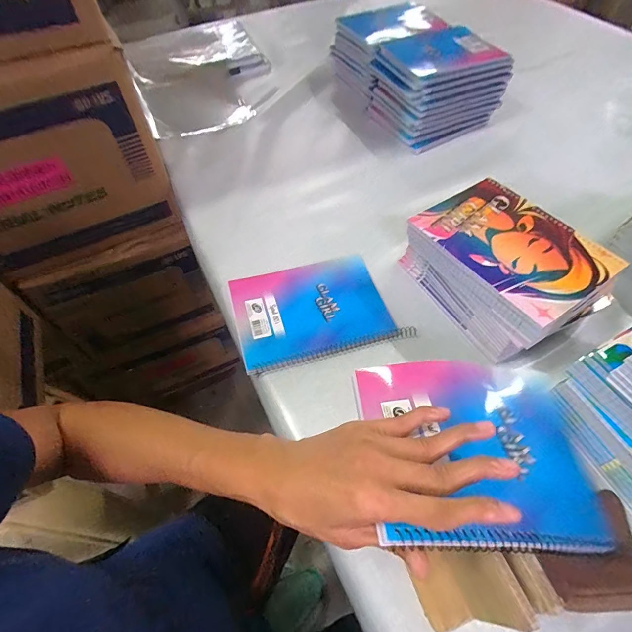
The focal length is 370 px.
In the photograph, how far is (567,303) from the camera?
1.262 ft

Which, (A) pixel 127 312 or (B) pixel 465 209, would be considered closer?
(B) pixel 465 209

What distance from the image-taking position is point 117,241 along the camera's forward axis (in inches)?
28.12

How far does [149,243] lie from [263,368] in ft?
1.475

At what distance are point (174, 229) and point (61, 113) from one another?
0.256 meters

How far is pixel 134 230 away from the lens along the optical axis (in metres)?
0.713

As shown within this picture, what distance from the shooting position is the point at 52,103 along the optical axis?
0.497 meters

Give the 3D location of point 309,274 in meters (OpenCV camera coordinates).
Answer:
(-0.010, -0.059, 0.533)

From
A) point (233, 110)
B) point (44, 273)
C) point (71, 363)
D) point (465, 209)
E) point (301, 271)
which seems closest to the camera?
point (465, 209)

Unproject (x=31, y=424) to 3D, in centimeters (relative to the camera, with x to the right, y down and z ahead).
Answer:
(-23.3, 8.9, 30.6)

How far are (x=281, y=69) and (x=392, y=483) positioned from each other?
1004 mm

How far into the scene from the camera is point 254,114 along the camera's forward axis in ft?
2.693

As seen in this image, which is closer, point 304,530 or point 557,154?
point 304,530

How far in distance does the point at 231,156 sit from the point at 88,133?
9.55 inches

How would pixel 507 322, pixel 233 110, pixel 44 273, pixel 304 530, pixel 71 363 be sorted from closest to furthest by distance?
pixel 304 530 < pixel 507 322 < pixel 44 273 < pixel 233 110 < pixel 71 363

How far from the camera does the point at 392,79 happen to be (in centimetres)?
75.7

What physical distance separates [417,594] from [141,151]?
73.9 cm

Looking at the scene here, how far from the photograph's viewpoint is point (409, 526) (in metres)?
0.230

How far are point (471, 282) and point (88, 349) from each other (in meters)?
0.845

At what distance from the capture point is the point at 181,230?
74.5 cm

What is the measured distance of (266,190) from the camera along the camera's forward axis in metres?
0.663

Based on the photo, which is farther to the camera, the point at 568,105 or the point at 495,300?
the point at 568,105

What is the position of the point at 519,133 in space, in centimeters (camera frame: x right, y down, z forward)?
(41.2, -36.8, 75.3)
